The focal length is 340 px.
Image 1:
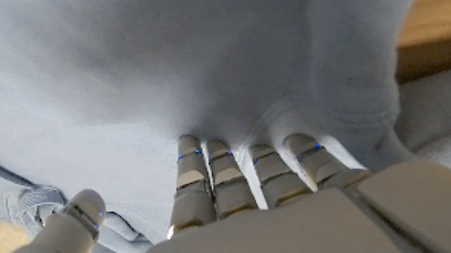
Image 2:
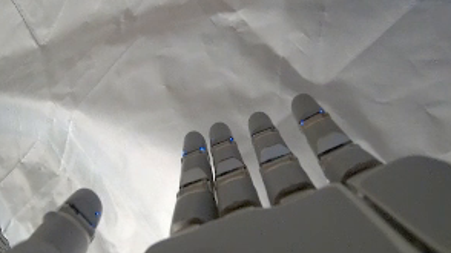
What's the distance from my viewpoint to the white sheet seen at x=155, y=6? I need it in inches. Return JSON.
{"estimate_in": 20.5}
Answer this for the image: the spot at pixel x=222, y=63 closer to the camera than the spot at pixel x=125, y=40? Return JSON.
{"estimate": true}
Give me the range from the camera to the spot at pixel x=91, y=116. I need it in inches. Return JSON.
{"estimate_in": 19.6}
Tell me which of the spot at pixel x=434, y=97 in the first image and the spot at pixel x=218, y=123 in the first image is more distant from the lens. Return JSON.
{"estimate": "spot at pixel x=218, y=123 in the first image"}
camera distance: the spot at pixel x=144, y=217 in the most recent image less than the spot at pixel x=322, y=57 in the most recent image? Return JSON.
{"estimate": false}
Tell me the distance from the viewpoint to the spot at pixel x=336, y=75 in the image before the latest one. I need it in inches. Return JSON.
{"estimate_in": 3.9}
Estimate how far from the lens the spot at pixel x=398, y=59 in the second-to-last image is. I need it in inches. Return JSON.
{"estimate_in": 4.1}
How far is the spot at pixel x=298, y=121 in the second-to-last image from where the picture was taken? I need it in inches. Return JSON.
{"estimate_in": 4.6}
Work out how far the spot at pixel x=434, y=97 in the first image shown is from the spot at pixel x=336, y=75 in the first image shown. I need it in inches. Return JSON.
{"estimate_in": 1.2}
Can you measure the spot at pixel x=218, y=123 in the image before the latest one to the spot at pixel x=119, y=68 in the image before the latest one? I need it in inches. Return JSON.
{"estimate_in": 1.6}
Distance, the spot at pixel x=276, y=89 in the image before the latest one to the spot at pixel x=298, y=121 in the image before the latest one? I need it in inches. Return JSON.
{"estimate_in": 0.5}
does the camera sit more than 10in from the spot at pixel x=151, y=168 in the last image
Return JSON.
{"estimate": true}
